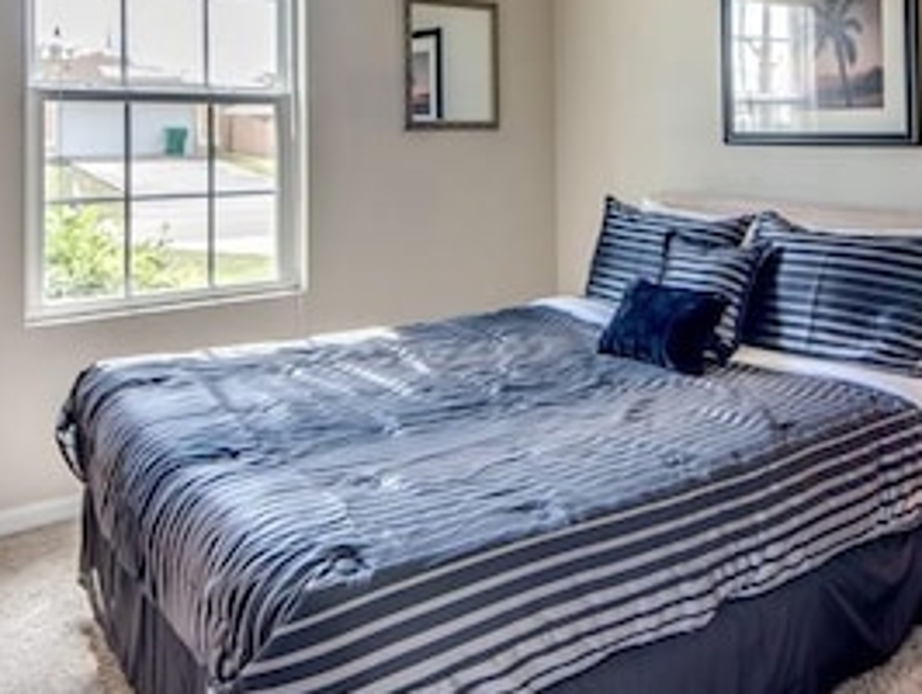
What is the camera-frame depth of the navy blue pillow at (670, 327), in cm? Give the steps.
Edge pixels: (601, 335), (712, 361)
Actual size parallel to the image plane: about 33.0 cm
Apparent size = sqrt((712 - 601)^2 + (361 - 335)^2) = 114 px
Focal length: about 960 px
Depth = focal length * actual size / apparent size = 960 * 33.0 / 114 = 277.9 cm
